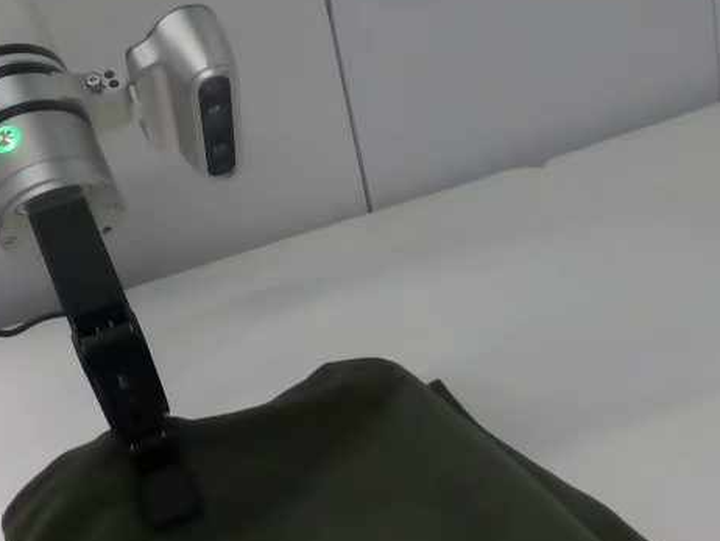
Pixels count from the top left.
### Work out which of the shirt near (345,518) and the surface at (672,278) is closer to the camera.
shirt near (345,518)

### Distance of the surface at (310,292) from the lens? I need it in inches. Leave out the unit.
27.3

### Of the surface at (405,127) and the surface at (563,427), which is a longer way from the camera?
surface at (405,127)

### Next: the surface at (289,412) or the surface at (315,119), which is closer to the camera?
surface at (289,412)

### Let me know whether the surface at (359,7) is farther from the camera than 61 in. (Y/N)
N

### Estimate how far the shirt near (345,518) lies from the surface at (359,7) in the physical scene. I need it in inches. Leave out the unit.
21.1

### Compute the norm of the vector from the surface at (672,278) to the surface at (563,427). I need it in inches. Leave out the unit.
7.0

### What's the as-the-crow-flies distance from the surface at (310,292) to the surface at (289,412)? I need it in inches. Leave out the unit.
9.1

